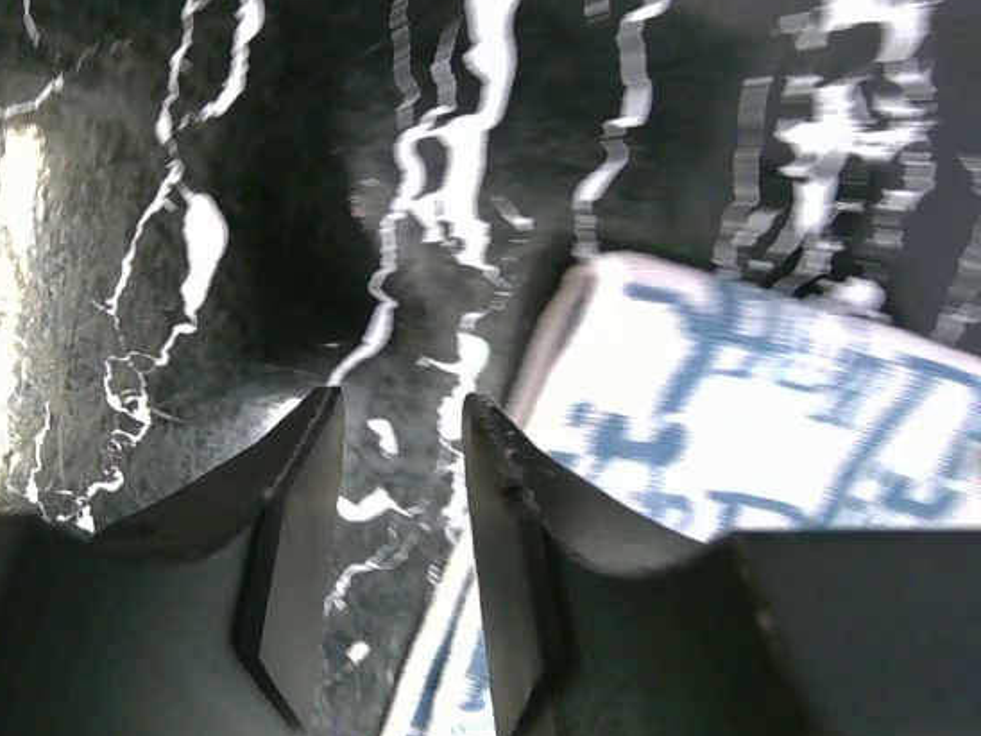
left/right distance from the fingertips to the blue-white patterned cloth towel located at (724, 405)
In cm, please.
8.5 cm right
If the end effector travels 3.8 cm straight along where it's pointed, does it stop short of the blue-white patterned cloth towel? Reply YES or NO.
NO
